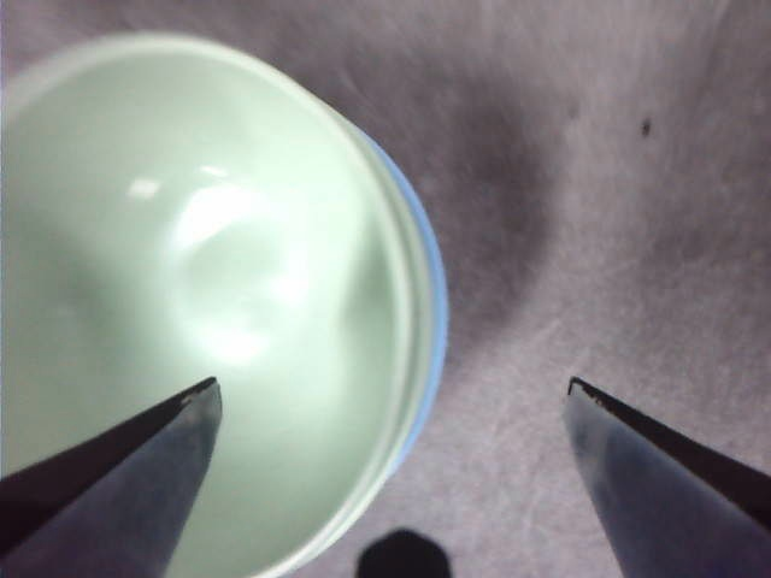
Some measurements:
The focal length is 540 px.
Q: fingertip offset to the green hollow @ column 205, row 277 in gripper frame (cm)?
7.2 to the left, 0.2 up, 8.7 forward
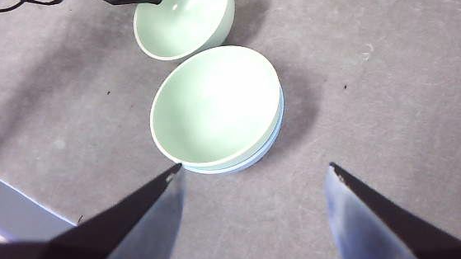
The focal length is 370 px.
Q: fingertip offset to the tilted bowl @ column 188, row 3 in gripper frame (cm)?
9.2 to the left, 1.3 up, 41.4 forward
